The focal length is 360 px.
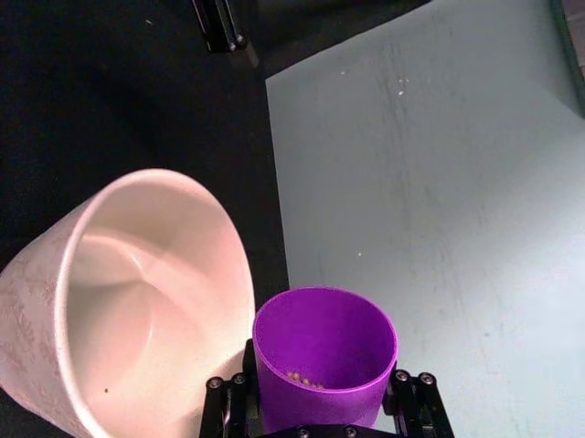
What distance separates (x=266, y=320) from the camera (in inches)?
5.92

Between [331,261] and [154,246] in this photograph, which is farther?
[331,261]

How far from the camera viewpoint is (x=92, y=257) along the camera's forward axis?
0.665 feet

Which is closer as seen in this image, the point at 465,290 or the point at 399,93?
the point at 465,290

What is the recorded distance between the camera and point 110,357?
207mm

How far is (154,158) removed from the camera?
287 mm

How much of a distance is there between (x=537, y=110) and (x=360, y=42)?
1.269 ft

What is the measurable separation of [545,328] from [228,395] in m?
0.68

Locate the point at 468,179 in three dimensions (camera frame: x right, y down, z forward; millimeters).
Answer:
(339, -77, 686)

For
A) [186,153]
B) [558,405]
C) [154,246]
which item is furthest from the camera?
[558,405]

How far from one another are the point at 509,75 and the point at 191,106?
633 millimetres

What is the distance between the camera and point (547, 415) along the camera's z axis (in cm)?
59.6

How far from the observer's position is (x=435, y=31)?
74.4 centimetres

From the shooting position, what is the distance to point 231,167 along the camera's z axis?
401 millimetres

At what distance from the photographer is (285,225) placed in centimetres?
82.2

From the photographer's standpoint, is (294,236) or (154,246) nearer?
(154,246)

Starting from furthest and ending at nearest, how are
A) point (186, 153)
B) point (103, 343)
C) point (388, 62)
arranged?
point (388, 62)
point (186, 153)
point (103, 343)

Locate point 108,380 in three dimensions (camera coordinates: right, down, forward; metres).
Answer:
(-0.105, 0.092, 0.204)

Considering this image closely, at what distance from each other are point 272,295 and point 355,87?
0.56m

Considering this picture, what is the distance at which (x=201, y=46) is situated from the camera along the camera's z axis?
0.39m

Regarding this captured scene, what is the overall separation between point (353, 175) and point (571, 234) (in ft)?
1.32

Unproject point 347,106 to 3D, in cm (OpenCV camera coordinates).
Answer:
(12.4, -25.1, 79.6)

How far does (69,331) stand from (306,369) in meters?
0.13
